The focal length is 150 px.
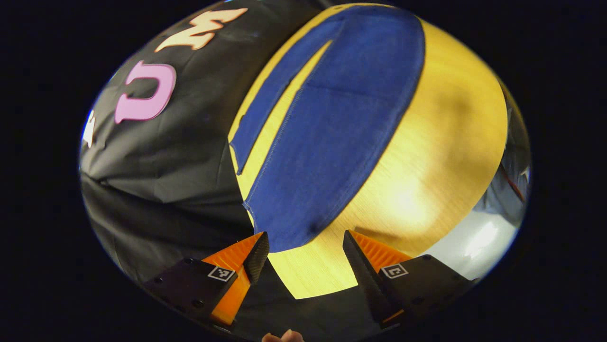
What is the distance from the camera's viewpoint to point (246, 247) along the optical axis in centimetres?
10.4

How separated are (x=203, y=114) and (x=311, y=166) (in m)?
0.50

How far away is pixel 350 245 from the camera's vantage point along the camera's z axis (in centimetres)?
11.4

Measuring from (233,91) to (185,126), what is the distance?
233mm

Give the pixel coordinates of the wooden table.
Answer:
(440, 156)

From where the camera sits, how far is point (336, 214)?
176 mm

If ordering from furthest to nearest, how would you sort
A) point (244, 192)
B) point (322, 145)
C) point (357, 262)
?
point (244, 192), point (322, 145), point (357, 262)

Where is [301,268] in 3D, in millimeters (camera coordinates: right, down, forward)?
(-2, 171, 198)

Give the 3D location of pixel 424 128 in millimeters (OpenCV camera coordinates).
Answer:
(125, -52, 113)

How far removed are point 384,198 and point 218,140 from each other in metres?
0.61

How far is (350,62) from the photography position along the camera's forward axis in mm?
181

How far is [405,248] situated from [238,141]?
20.92 inches

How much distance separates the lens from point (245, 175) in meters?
0.41

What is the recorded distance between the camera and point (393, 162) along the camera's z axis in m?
0.14

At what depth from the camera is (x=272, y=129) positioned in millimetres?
330

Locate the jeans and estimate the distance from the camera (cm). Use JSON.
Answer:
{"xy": [327, 143], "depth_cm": 20.1}

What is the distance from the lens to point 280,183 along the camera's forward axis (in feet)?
0.87

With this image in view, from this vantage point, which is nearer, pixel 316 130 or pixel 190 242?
pixel 316 130
